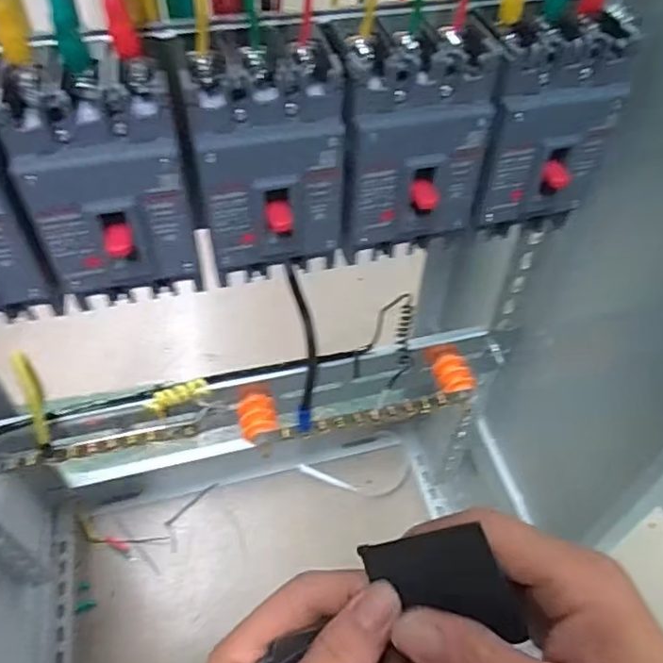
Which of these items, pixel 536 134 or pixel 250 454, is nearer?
pixel 536 134

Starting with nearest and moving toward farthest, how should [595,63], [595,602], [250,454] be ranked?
[595,602]
[595,63]
[250,454]

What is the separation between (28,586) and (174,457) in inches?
10.19

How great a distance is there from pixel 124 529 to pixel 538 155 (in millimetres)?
803

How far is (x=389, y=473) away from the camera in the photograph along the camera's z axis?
0.964m

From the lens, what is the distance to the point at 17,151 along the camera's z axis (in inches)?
10.61

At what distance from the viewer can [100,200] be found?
11.40 inches

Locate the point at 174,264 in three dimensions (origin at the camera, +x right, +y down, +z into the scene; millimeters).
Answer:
(-88, -37, 334)

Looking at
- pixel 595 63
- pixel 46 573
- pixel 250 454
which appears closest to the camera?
pixel 595 63

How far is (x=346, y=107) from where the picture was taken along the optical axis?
297 millimetres

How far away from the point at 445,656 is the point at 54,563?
0.781m

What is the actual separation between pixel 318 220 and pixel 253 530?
0.697 m

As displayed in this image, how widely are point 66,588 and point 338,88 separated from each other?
0.822 meters

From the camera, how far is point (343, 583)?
26.8 cm

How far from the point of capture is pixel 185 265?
34.0 centimetres

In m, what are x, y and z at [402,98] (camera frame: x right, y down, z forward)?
(0.036, -0.119, 0.305)

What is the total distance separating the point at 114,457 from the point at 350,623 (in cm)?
79.2

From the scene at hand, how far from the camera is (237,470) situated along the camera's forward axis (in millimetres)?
971

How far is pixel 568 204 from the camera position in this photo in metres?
0.380

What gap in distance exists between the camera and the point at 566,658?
22.4cm

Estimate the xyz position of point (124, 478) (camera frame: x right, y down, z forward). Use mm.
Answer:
(-322, 228, 938)

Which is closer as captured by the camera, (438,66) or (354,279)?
(438,66)

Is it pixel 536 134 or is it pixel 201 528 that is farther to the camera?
pixel 201 528
